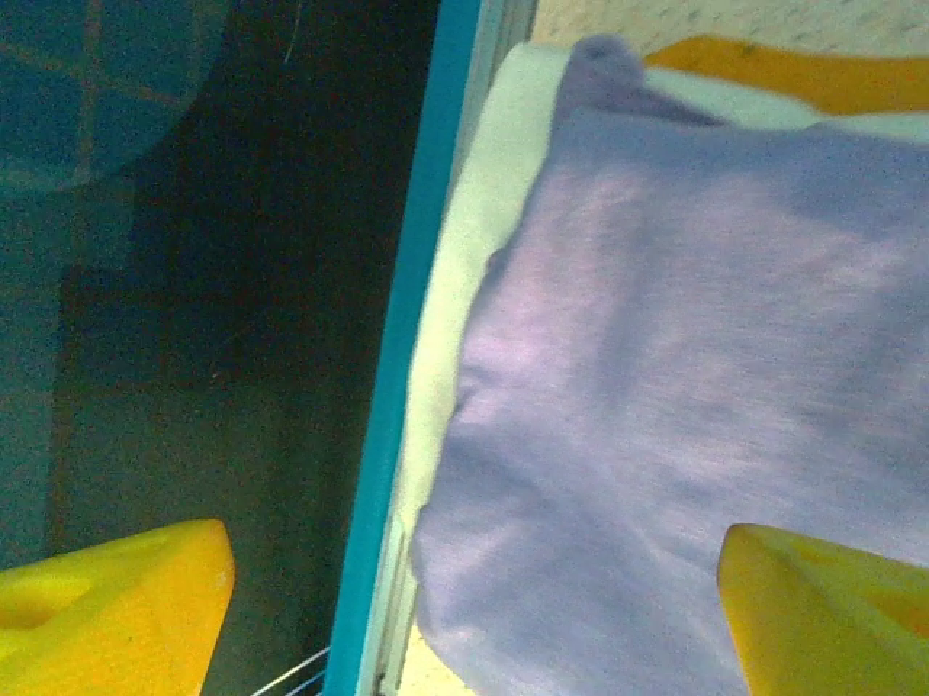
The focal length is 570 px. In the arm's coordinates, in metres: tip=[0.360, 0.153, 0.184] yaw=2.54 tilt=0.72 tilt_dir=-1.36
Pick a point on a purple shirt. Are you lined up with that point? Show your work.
Purple shirt: pixel (697, 364)
Where the gripper would land if it went straight down: (616, 472)
Offset right in the image ≈ 0.021 m
Offset up in the image ≈ 0.030 m
Image right, in the arm's axes = (cos(yaw), sin(yaw)) = (cos(2.54), sin(2.54)) = (-0.824, 0.566)
Image up, in the arm's axes = (-sin(yaw), cos(yaw)) = (-0.566, -0.824)
Move = offset right × image right + offset up × image up = 0.021 × (-0.824, 0.566) + 0.030 × (-0.566, -0.824) = (-0.034, -0.013) m
Goal = tip + move = (0.360, 0.153) + (-0.034, -0.013) = (0.326, 0.140) m
Distance to move = √((-0.034)² + (-0.013)²) = 0.036 m
Lined up (within 0.02 m)? 0.036 ≥ 0.02, so no
